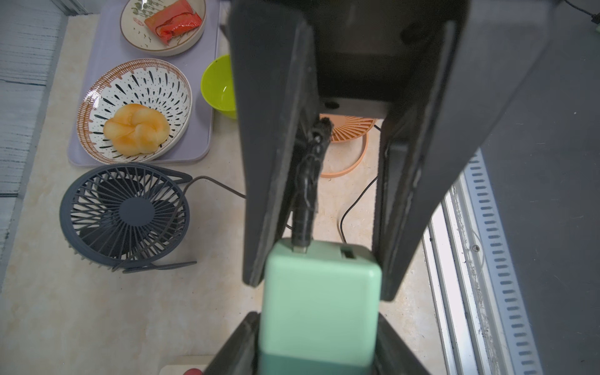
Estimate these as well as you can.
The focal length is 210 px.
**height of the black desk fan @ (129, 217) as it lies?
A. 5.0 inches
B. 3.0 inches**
A

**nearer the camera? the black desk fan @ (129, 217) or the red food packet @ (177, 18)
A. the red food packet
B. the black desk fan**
B

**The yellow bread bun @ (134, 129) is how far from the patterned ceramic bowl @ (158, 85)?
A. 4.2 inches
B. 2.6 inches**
A

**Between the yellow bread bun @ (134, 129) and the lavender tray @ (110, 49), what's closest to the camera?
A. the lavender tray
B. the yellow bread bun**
B

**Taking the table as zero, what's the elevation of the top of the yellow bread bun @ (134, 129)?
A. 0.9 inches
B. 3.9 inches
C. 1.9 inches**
C

